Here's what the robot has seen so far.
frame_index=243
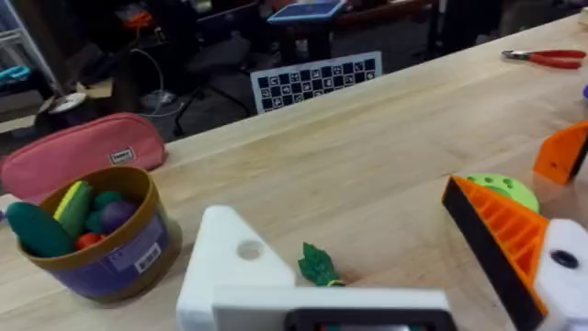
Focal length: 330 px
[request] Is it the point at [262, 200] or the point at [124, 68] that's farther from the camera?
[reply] the point at [124, 68]
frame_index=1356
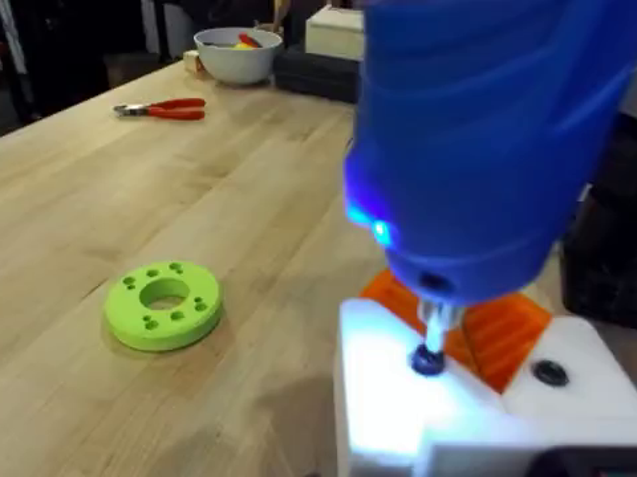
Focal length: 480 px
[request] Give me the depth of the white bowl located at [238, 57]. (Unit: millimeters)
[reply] 798 mm
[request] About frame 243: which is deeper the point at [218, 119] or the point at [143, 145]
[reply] the point at [218, 119]
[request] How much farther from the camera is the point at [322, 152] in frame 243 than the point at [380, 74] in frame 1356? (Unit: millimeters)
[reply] 433 mm
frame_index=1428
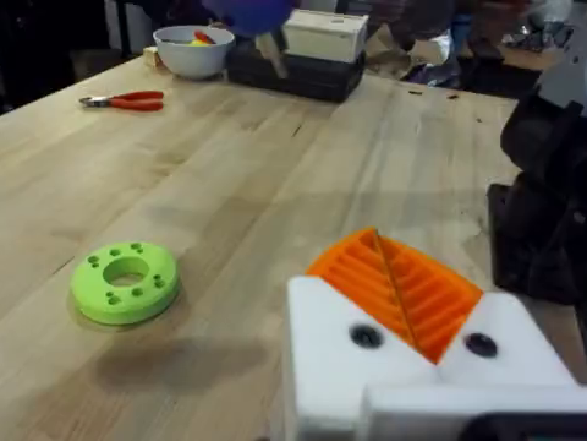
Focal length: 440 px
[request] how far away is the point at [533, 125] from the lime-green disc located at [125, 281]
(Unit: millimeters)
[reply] 393 mm
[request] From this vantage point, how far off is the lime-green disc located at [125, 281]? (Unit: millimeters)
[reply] 387 mm
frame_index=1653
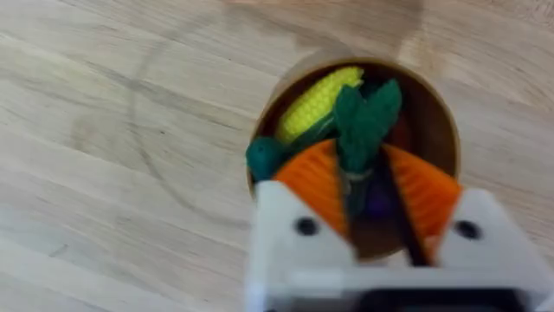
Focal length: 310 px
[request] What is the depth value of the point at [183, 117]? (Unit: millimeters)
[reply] 333 mm
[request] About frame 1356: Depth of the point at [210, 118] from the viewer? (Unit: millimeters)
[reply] 731 mm
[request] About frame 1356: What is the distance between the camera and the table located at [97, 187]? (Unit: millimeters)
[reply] 548 mm
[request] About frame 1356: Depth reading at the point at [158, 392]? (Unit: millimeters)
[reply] 330 mm
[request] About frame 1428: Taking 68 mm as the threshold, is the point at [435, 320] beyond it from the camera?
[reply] yes
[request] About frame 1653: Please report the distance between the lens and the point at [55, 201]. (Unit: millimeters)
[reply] 358 mm
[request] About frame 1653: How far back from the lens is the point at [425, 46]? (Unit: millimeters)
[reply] 293 mm
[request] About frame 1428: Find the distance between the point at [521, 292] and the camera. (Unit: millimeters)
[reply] 432 mm
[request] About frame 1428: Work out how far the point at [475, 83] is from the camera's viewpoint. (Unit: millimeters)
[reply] 1669 mm
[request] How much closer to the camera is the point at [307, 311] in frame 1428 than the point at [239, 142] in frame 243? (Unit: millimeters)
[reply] 476 mm
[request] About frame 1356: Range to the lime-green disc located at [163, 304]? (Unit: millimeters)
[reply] 395 mm
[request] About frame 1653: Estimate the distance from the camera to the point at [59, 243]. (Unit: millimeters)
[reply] 358 mm
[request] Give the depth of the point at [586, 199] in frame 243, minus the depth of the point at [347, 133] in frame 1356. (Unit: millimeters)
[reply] -341 mm
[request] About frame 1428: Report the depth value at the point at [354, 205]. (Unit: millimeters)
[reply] 534 mm
